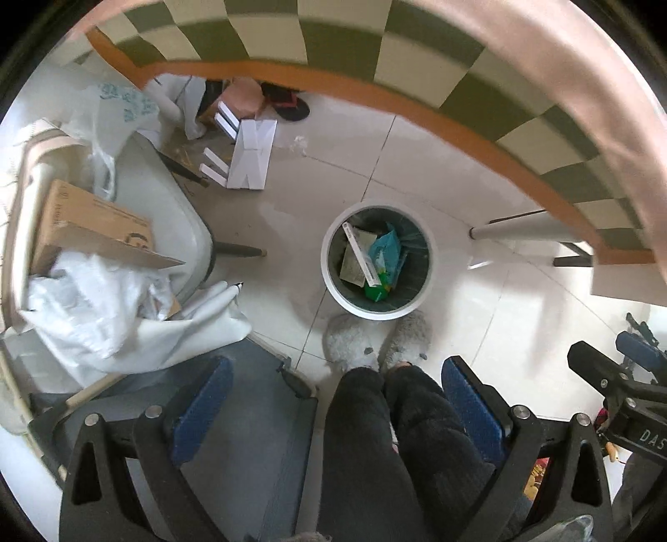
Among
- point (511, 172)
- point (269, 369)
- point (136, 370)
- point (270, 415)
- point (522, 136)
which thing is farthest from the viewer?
point (269, 369)

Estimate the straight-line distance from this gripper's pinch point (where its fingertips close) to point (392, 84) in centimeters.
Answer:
25.6

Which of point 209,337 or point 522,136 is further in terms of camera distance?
point 209,337

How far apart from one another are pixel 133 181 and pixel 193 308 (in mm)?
278

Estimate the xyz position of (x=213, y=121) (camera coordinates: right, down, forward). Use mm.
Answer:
(-396, -513, 636)

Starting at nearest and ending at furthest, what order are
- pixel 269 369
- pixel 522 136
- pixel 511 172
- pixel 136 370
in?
pixel 522 136
pixel 511 172
pixel 136 370
pixel 269 369

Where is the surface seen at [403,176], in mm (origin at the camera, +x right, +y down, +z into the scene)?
(218, -344, 770)

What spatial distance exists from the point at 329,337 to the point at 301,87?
66.5cm

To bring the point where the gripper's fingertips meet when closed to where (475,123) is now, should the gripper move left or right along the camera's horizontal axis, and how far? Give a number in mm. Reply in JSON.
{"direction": "right", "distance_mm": 149}

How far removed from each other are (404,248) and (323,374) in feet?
1.587

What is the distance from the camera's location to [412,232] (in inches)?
22.28

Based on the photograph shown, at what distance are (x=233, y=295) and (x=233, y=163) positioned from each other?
1.481 ft

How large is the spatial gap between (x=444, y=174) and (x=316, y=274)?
55.5 centimetres

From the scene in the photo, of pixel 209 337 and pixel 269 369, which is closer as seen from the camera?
pixel 209 337

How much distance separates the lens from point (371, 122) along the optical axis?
75.6cm

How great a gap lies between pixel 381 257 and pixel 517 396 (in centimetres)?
92.4

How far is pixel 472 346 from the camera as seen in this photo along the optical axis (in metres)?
0.814

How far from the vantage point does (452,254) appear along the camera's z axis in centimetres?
78.8

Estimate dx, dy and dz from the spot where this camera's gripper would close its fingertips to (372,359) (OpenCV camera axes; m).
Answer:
(0.106, 0.194, 0.599)

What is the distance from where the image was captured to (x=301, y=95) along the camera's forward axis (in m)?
0.746

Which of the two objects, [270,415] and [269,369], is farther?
[269,369]

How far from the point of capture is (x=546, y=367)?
2.718 ft

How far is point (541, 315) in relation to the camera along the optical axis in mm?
807

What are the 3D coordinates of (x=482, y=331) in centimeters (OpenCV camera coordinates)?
(52.8, 18.1, 80.9)

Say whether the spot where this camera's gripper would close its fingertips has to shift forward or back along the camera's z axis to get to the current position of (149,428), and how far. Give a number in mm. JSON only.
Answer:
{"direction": "back", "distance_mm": 74}

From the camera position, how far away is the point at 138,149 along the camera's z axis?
335 mm

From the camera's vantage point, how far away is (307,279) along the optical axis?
79.2 centimetres
